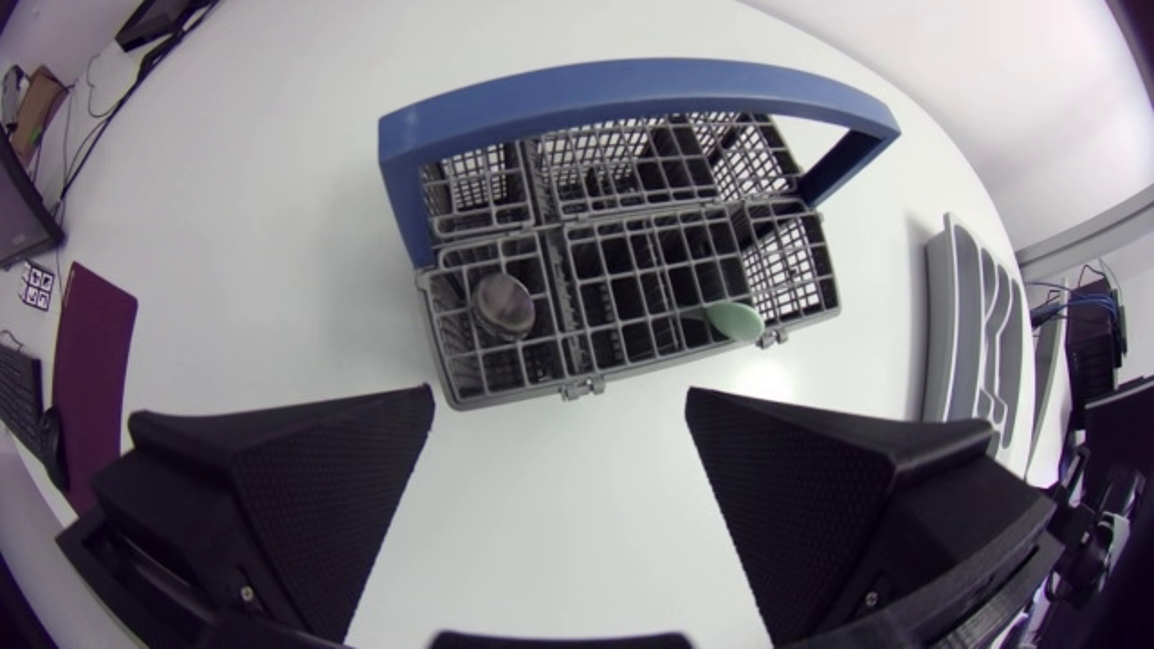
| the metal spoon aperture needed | 2.3 centimeters |
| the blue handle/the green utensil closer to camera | the blue handle |
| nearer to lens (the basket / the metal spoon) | the metal spoon |
